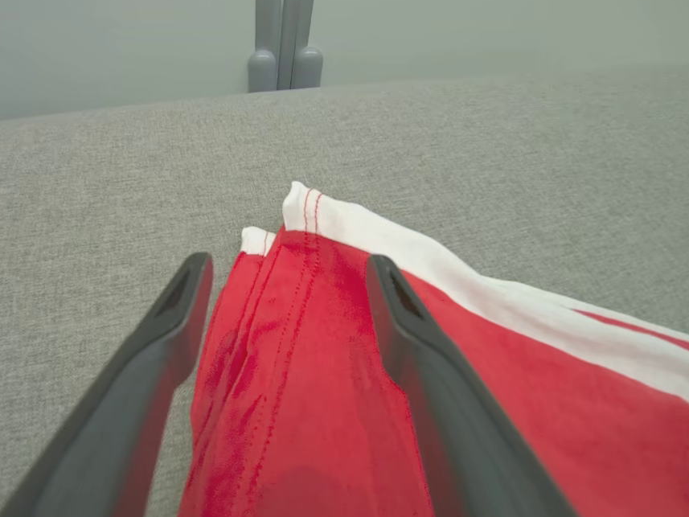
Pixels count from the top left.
<question>I'm trying to tell which is farther from the camera, pixel column 431, row 430 or pixel column 498, row 313.</question>
<answer>That's pixel column 498, row 313.</answer>
<question>What's the camera depth reading for pixel column 14, row 290, in mm?</question>
<answer>Somewhere near 142 mm.</answer>
<question>I want to know how far pixel column 441, row 384 is from the camera. (Unit: mm)</question>
<answer>Close to 74 mm.</answer>
<question>Tell me which of pixel column 493, row 238 and pixel column 127, row 268 sits nearer to the lens.</question>
<answer>Pixel column 127, row 268 is nearer the lens.</answer>
<question>Say the depth of pixel column 366, row 194. (Unit: mm)</question>
<answer>It's about 209 mm away.</answer>
<question>Distance of pixel column 431, row 430 relative to pixel column 127, row 268, in mm?</question>
<answer>Straight line: 140 mm.</answer>
<question>Tell me the distance between pixel column 498, row 313 and pixel column 14, row 290. (Unit: mm)</question>
<answer>Looks like 196 mm.</answer>
